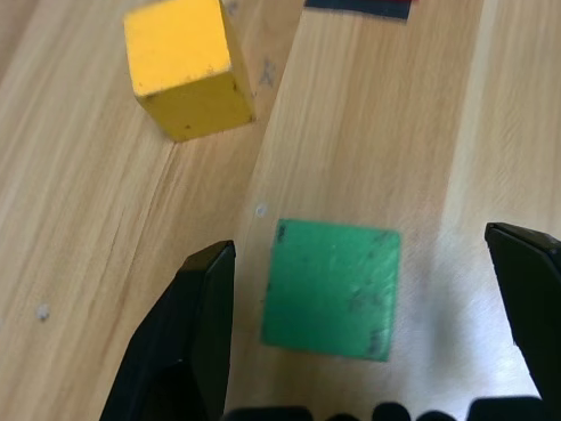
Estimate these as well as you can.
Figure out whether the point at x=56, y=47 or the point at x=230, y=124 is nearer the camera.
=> the point at x=230, y=124
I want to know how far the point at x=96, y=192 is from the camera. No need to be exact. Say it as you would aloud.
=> eight inches
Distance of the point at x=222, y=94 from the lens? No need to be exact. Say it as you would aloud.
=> seven inches
